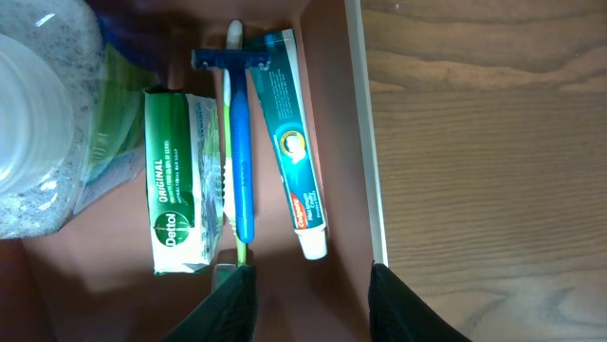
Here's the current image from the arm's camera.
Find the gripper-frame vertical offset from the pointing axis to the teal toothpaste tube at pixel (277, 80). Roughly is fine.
Move 0.04 m up.

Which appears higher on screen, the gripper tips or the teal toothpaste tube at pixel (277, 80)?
In the picture, the teal toothpaste tube at pixel (277, 80) appears higher than the gripper tips.

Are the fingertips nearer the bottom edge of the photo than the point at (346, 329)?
No.

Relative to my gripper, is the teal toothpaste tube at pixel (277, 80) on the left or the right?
The teal toothpaste tube at pixel (277, 80)? left.

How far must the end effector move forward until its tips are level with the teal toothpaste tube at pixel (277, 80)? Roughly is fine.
I'd say 0.12 m.

